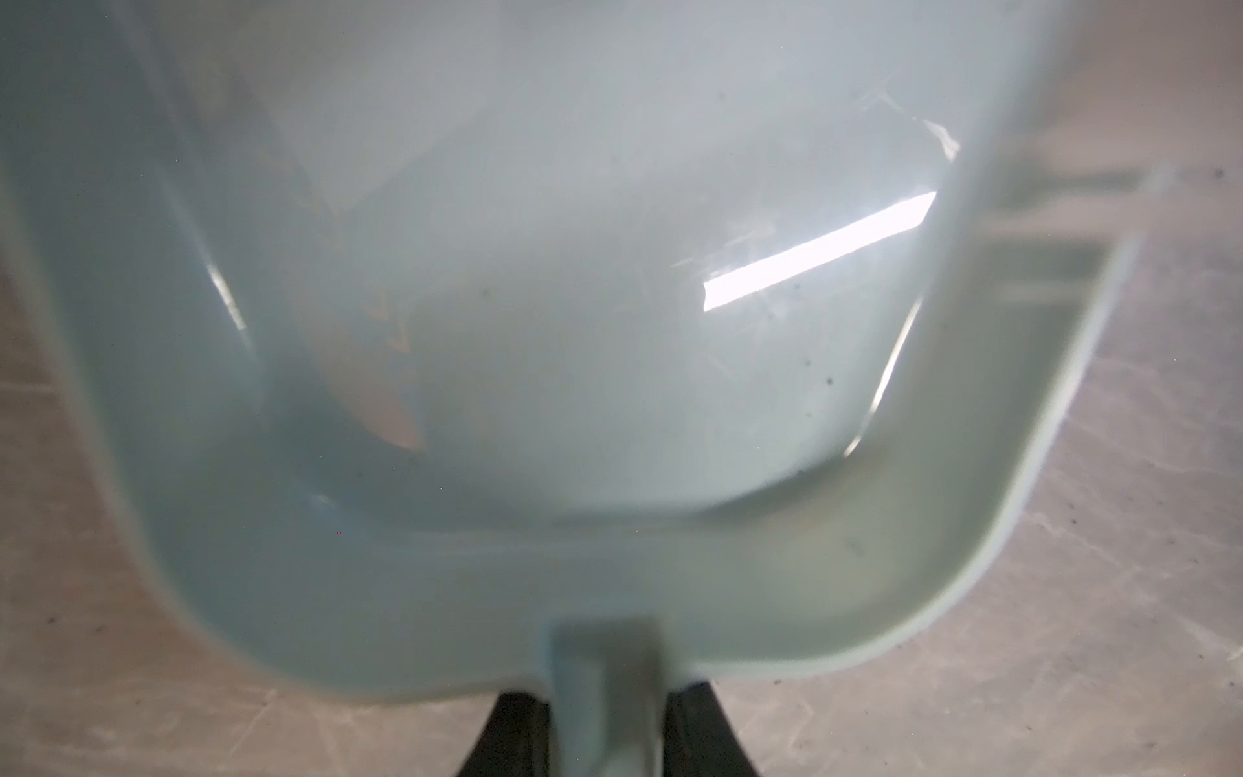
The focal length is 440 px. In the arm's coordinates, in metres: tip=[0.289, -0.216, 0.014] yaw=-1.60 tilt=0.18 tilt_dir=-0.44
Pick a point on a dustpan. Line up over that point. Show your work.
Dustpan: at (538, 303)
Where the gripper would land: (603, 632)
Gap right in the picture ≈ -0.010 m
Gap up in the picture ≈ 0.067 m
Picture right, in the arm's axes = (cos(yaw), sin(yaw)) = (cos(-1.60), sin(-1.60)) = (-0.029, -1.000)
Picture up, in the arm's axes = (-sin(yaw), cos(yaw)) = (1.000, -0.029)
Move = gap right × picture right + gap up × picture up = -0.010 × (-0.029, -1.000) + 0.067 × (1.000, -0.029) = (0.067, 0.008) m
Target = tip + move = (0.289, -0.216) + (0.067, 0.008) = (0.356, -0.208) m
Length of the move = √(0.067² + 0.008²) = 0.067 m
Lined up before the move (within 0.02 m)? 0.067 ≥ 0.02, so no
